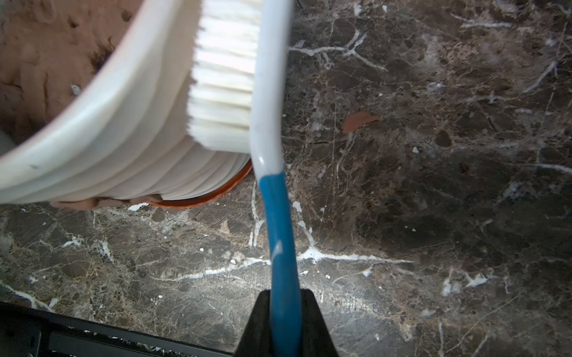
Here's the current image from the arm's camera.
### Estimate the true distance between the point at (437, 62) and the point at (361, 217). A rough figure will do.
about 7 in

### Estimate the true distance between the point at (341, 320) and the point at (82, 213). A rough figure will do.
about 13 in

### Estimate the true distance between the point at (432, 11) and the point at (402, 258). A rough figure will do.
about 10 in

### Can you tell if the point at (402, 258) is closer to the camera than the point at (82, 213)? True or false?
true

